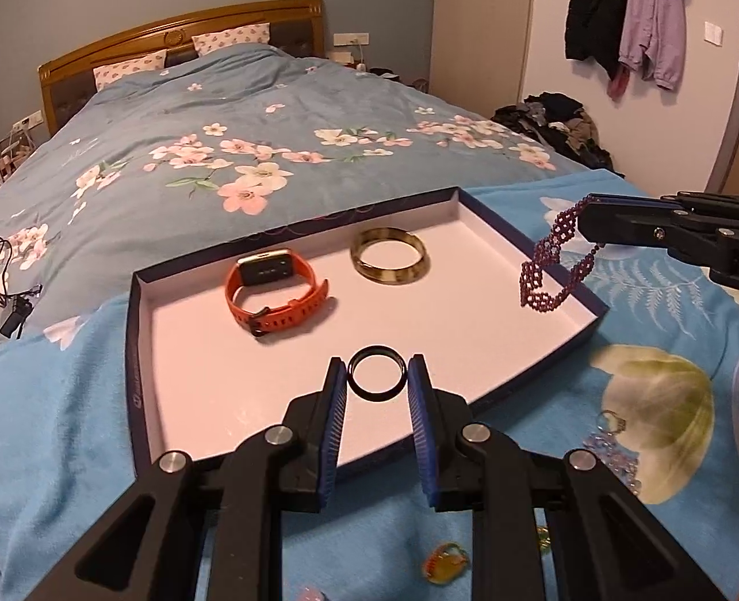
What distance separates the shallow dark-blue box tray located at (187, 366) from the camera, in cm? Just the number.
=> 21
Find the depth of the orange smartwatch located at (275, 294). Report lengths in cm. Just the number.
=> 26
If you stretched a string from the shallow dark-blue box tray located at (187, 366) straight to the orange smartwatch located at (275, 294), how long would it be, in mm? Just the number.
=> 85
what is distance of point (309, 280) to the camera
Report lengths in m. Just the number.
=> 0.26
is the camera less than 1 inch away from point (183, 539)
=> no
